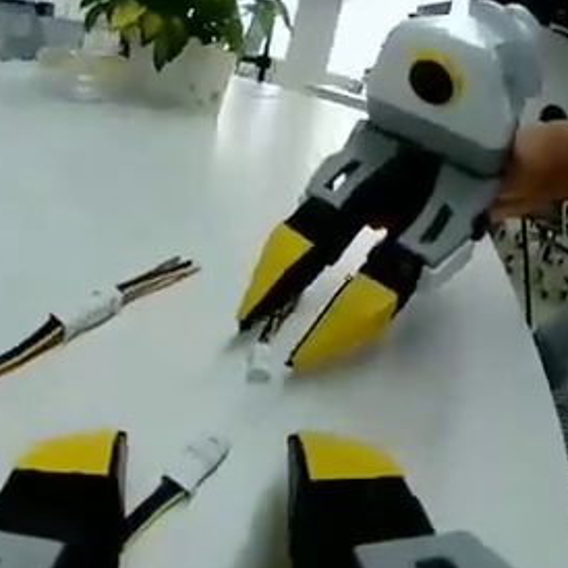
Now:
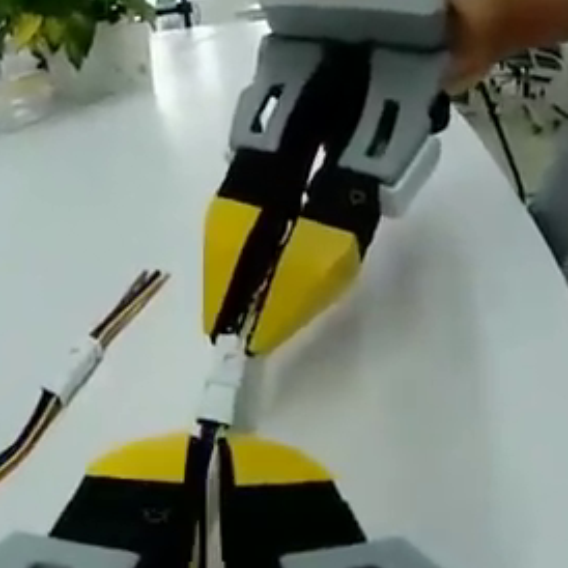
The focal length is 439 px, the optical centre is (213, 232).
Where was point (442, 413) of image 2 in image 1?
[424, 466]
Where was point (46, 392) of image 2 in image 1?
[54, 319]
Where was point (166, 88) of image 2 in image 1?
[226, 123]
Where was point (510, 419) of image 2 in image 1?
[483, 491]
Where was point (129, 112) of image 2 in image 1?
[187, 129]
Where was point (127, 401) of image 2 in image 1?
[131, 357]
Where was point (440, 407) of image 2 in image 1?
[423, 460]
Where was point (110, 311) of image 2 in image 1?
[139, 275]
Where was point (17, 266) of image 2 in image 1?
[52, 209]
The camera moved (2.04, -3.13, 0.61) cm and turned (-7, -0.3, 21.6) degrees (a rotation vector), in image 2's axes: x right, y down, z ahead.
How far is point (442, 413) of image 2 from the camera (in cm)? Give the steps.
In image 1: (424, 466)
Lens distortion: too large to triangulate
Estimated depth ≈ 13.9 cm
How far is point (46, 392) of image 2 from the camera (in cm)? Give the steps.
In image 1: (54, 319)
Lens distortion: too large to triangulate
Estimated depth ≈ 16.8 cm
